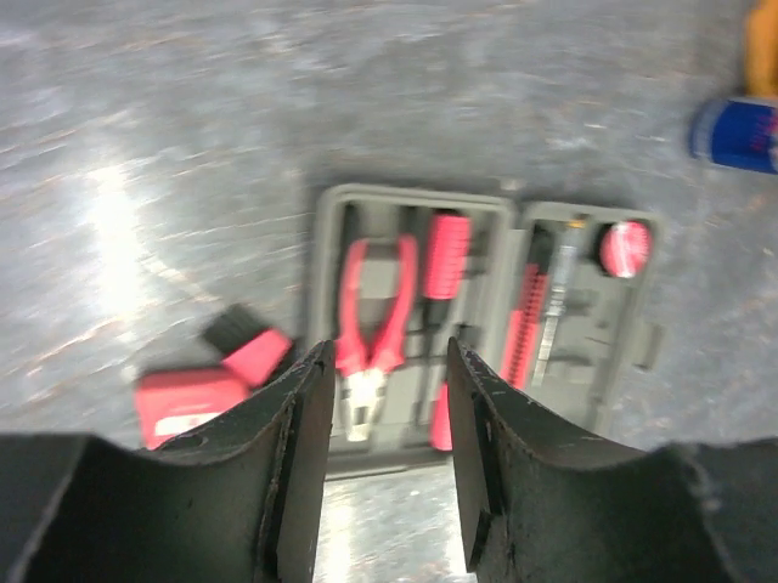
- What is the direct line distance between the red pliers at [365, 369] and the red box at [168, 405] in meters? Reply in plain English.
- Just about 0.116 m.
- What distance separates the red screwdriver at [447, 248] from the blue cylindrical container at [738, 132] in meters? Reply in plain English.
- Looks like 0.217 m.
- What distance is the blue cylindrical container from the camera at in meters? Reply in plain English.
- The depth is 0.319 m.
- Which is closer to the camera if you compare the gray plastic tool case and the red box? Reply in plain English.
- The red box, it seems.
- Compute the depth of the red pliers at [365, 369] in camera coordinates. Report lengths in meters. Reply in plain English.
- Somewhere near 0.303 m.
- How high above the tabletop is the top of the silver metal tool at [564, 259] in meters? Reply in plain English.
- Its top is 0.016 m up.
